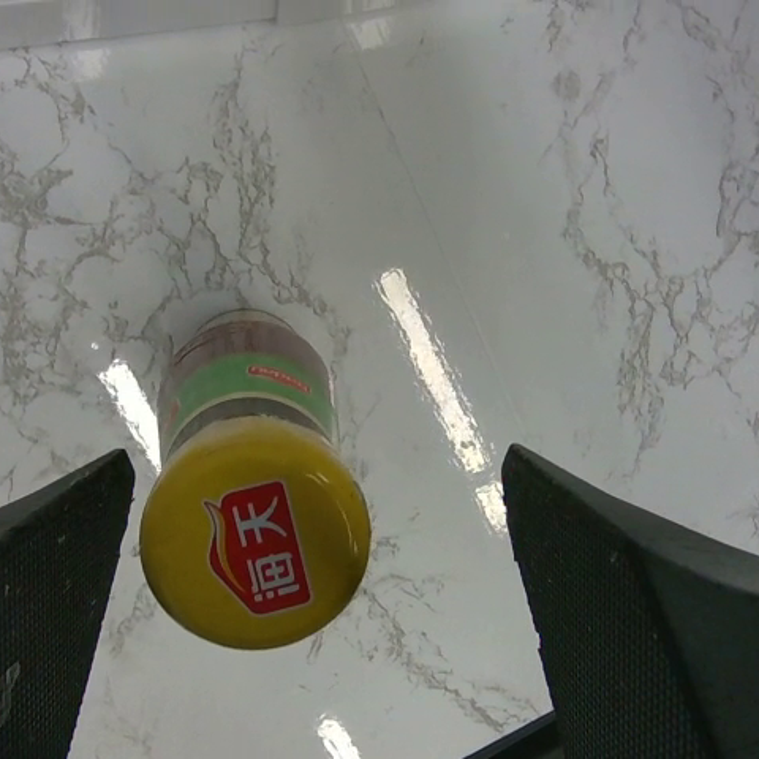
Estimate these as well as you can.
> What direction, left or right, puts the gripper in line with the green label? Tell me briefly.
left
